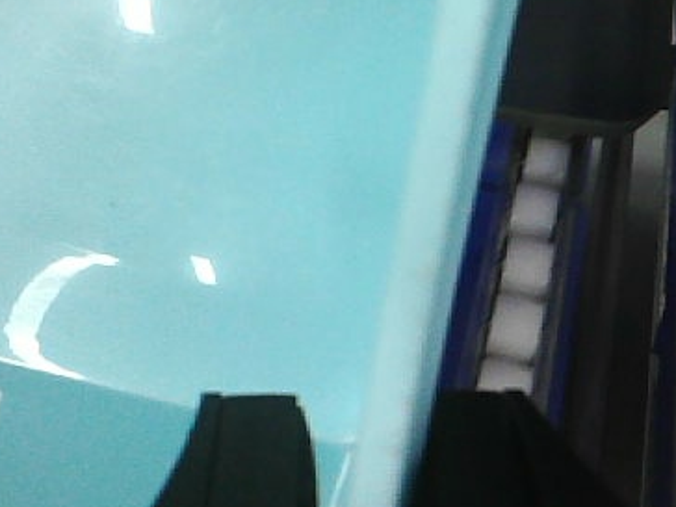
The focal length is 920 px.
The spot at pixel (x=405, y=257) has a depth from the camera of 9.9 centimeters.
The spot at pixel (x=337, y=474) has a depth from the camera of 24.6 centimeters.
The spot at pixel (x=86, y=231) has a depth from the camera of 23.0 centimeters.
The spot at pixel (x=106, y=504) has a depth from the camera of 23.9 centimeters.
The spot at pixel (x=491, y=67) has a depth from the camera of 10.1 centimeters.
